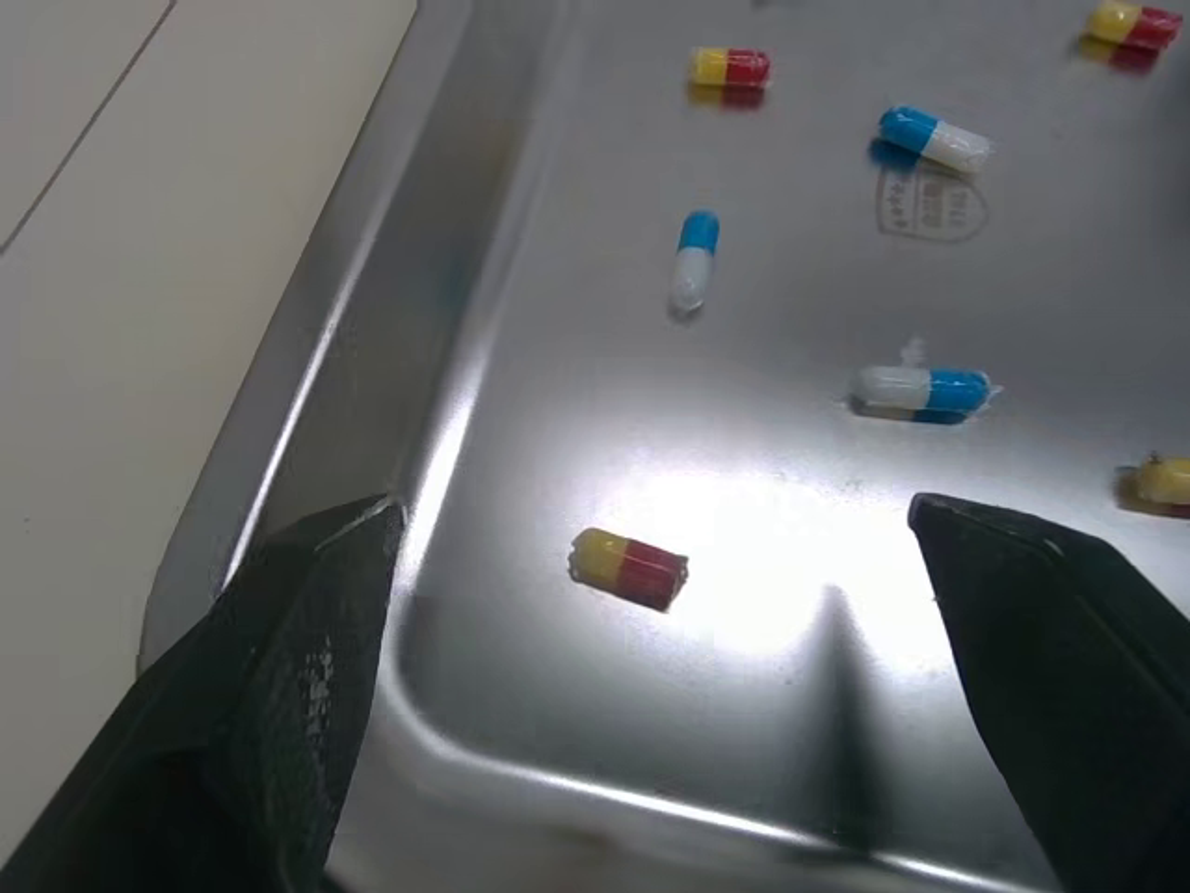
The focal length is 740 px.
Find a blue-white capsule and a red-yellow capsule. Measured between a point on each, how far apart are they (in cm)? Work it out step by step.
Blue-white capsule: pixel (692, 257), depth: about 14.6 cm
Red-yellow capsule: pixel (631, 568), depth: about 12.1 cm
Difference in the image plane: about 5.9 cm
Depth difference = 14.6 - 12.1 = 2.5 cm
Straight-line distance = sqrt(difference in the image plane^2 + depth difference^2) = sqrt(5.9^2 + 2.5^2) = 6.4 cm
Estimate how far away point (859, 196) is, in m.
0.161
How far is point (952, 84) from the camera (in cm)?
17.3
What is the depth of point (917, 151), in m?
0.162
